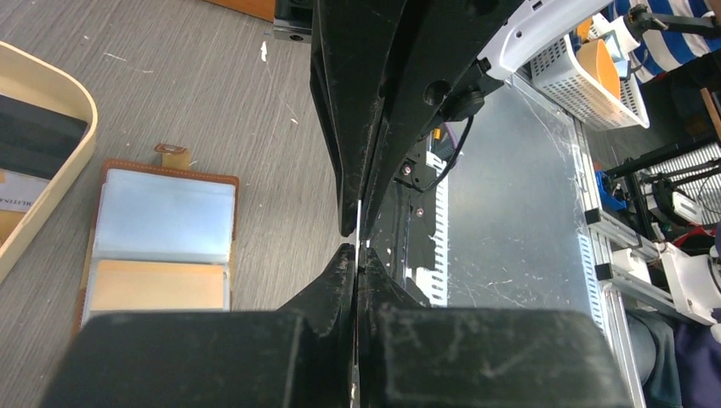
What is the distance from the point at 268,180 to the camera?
36.3 centimetres

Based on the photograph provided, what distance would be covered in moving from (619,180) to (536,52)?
9.687ft

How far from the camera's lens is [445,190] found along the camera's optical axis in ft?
1.67

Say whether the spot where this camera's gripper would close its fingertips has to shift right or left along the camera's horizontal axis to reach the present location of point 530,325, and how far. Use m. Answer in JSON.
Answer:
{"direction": "right", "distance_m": 0.018}

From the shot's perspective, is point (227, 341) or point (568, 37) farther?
point (568, 37)

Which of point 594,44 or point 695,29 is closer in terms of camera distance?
point 594,44

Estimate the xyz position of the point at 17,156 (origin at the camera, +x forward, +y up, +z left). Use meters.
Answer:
(0.243, 0.033, 0.229)

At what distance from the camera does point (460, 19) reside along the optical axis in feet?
0.30

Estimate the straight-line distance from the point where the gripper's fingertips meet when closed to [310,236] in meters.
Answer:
0.23

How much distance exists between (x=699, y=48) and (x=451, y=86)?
166.6 cm

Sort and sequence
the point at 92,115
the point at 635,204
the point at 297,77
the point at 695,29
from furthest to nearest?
1. the point at 635,204
2. the point at 695,29
3. the point at 297,77
4. the point at 92,115

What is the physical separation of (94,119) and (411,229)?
32.6 cm

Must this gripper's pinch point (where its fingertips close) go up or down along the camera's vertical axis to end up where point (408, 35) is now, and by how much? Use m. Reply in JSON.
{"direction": "up", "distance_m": 0.066}

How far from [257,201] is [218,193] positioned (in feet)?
0.14

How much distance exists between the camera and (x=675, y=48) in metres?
1.24

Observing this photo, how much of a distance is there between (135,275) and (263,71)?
25.1cm

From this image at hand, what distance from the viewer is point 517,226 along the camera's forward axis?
58.3 cm

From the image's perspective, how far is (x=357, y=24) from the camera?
0.311 ft

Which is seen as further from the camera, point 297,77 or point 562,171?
point 562,171

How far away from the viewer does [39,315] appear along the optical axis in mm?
235

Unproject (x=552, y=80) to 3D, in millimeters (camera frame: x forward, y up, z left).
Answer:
(762, 264, -401)

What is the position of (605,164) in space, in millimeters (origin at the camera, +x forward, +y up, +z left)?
(2858, 330, -1928)

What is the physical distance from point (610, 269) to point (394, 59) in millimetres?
732

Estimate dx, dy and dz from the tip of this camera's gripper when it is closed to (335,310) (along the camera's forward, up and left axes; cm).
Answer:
(-7.2, -0.4, 0.3)

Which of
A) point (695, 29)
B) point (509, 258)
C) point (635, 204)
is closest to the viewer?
point (509, 258)

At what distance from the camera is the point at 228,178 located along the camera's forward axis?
0.33 m

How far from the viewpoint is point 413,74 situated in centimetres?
11.1
